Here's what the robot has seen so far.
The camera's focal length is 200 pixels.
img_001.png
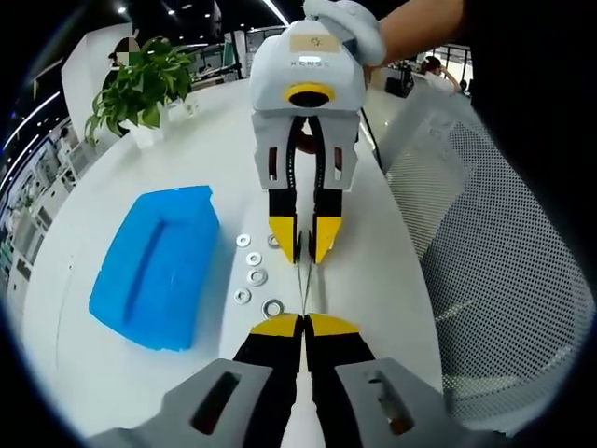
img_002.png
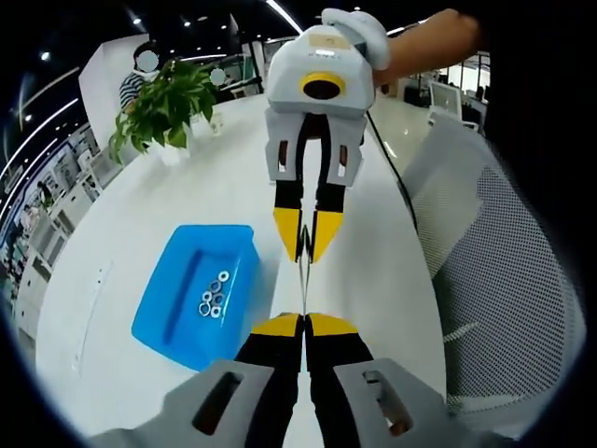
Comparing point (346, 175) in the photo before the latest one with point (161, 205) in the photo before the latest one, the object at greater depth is point (161, 205) in the photo before the latest one.
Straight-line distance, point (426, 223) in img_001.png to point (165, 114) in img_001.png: 28.0 inches.
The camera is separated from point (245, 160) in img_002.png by 18.1 inches.
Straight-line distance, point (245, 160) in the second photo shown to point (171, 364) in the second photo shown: 17.7 inches.
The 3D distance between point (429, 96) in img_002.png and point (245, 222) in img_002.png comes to 213.6 inches.
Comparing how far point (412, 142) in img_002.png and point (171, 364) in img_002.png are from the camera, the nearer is point (171, 364) in img_002.png.
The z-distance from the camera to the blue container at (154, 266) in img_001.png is 7.3 inches.
